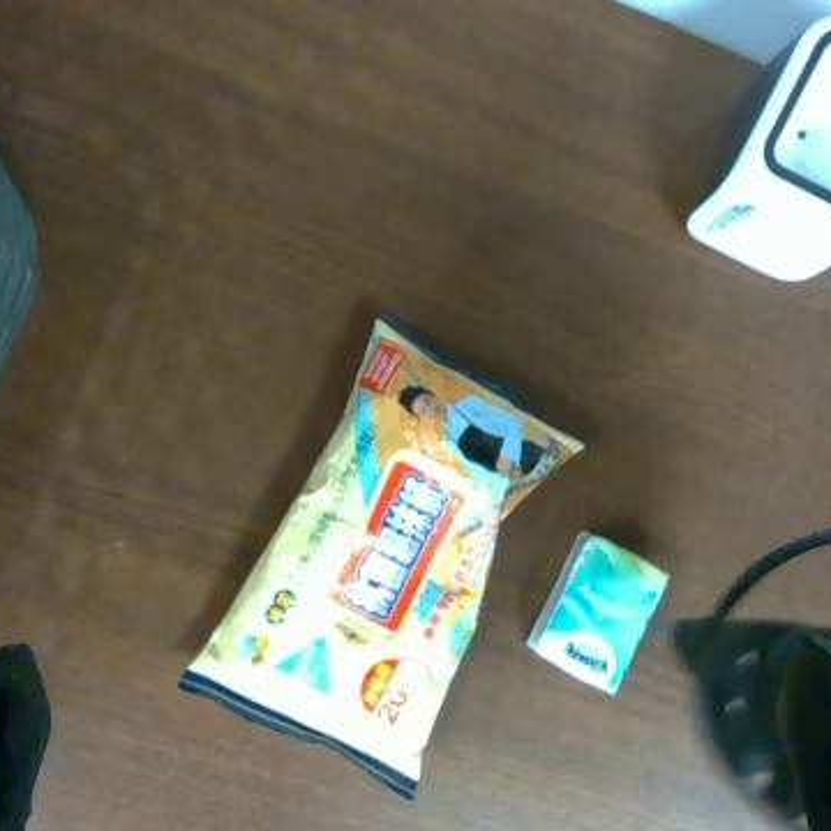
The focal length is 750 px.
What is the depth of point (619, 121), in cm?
48.7
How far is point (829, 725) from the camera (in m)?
0.086
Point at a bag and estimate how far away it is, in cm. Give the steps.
Pixel: (338, 645)
Edge pixels: (298, 736), (470, 379)
Size in pixels = √((470 − 298)² + (736 − 379)²) = 396 px
True size ≈ 21.2 cm
Depth = focal length × true size / size in pixels = 750 × 21.2 / 396 = 40.2 cm
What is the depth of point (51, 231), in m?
0.421
